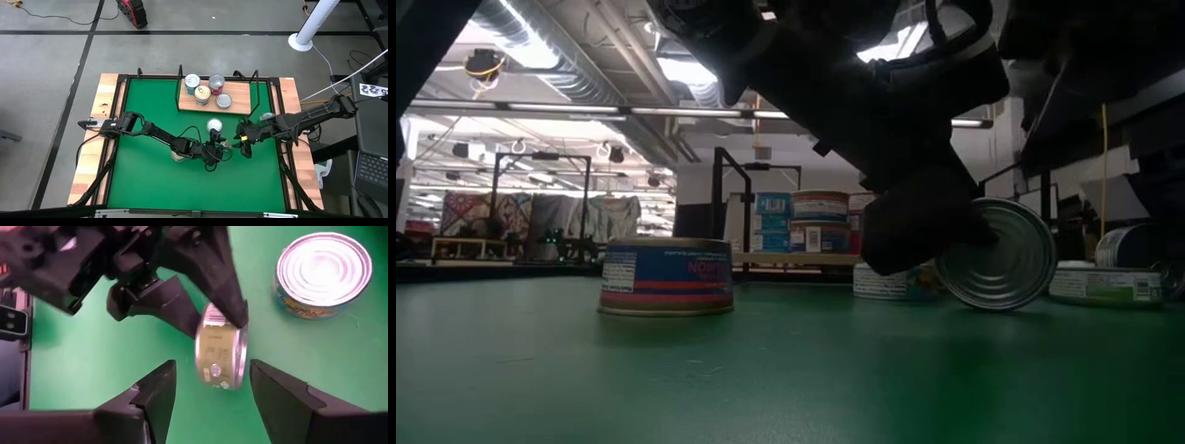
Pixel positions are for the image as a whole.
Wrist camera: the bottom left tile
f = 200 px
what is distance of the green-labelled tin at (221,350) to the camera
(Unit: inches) 5.8
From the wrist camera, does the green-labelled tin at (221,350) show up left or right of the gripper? right
